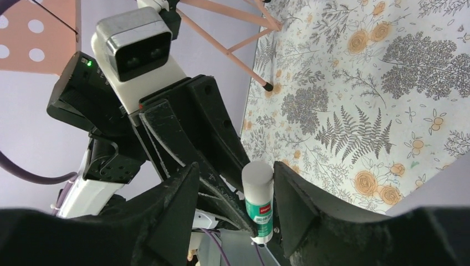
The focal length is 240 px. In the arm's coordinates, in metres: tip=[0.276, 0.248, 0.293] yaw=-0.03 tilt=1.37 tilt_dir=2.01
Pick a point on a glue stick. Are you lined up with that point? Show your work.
Glue stick: pixel (256, 172)
Going straight down, the gripper lands at: (249, 165)
Error right in the picture ≈ 0.003 m
Error up in the picture ≈ -0.005 m
Picture right, in the arm's axes = (cos(yaw), sin(yaw)) = (cos(-0.03), sin(-0.03)) = (1.000, -0.030)
Picture up, in the arm's axes = (-sin(yaw), cos(yaw)) = (0.030, 1.000)
Move = error right × picture right + error up × picture up = 0.003 × (1.000, -0.030) + (-0.005) × (0.030, 1.000) = (0.003, -0.005) m
Goal = tip + move = (0.276, 0.248) + (0.003, -0.005) = (0.279, 0.243) m
Length of the move = √(0.003² + (-0.005)²) = 0.006 m
Lined up (within 0.02 m)? 0.006 < 0.02, so yes
